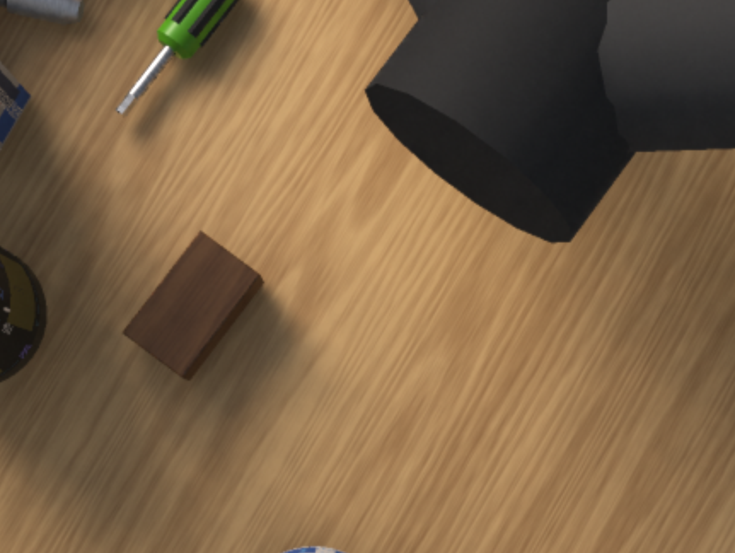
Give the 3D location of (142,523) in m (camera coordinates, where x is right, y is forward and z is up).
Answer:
(-0.101, 0.607, -0.111)

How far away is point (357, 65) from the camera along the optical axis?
0.635m

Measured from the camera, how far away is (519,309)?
0.622 meters

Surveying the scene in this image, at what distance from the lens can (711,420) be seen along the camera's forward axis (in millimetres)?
618

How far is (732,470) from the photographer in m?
0.616

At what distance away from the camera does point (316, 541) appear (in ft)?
1.994

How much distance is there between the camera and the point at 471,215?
627mm

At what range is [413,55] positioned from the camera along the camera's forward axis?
0.469 meters

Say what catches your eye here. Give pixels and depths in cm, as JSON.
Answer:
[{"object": "block", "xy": [193, 306], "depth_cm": 58.8}]

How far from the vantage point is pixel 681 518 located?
613 millimetres

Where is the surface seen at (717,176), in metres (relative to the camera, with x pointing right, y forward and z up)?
(0.165, 0.632, 0.047)
